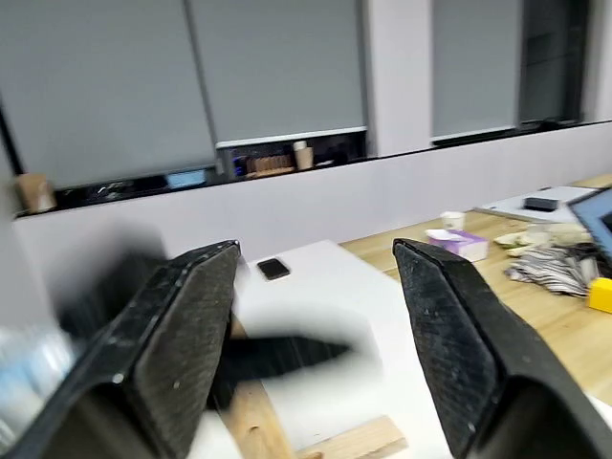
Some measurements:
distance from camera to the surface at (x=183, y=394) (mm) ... 63
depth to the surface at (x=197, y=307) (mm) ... 70
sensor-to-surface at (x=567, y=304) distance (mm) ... 604
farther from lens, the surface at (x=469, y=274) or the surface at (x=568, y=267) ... surface at (x=568, y=267)
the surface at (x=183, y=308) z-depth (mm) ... 64
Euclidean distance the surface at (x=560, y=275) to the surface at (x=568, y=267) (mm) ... 56
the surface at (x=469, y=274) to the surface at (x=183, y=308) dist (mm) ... 66
